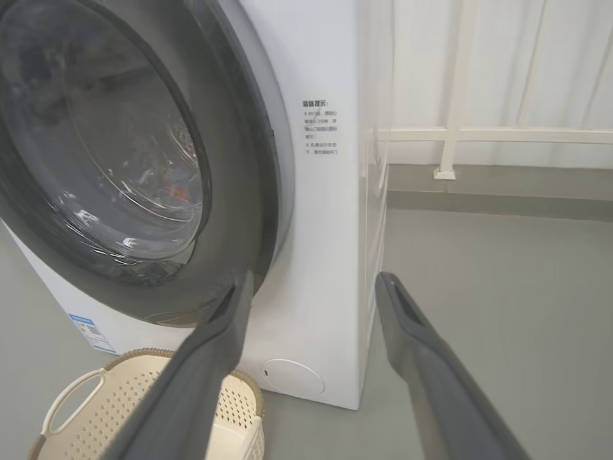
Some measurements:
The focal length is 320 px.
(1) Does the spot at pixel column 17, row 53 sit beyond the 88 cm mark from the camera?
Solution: No.
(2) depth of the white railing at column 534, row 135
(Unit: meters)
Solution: 1.036 m.
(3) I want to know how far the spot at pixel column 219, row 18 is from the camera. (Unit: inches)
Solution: 9.0 in.
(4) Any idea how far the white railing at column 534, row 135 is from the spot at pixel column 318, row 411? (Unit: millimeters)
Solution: 1086 mm.
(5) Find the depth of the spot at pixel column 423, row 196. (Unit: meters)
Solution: 1.110 m.
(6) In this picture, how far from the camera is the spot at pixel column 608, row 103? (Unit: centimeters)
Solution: 98.1 cm.
